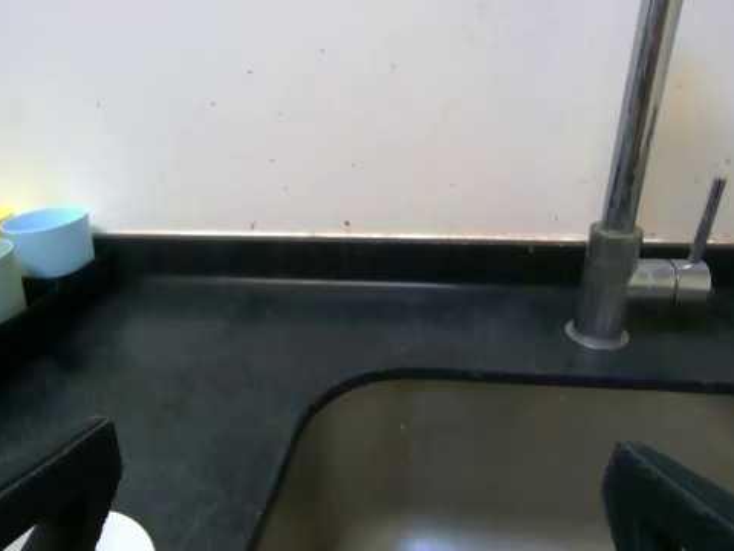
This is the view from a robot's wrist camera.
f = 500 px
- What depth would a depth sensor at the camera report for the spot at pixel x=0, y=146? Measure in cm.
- around 51 centimeters
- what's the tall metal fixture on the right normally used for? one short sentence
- It's a tap, used to run water into the sink.
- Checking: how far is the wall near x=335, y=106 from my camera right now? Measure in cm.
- around 46 centimeters
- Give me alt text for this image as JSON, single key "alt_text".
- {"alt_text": "Wrist camera view of a black countertop with a metal sink and tap, a few cups at the left, and a speckled white wall behind"}
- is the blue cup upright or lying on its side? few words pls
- standing upright
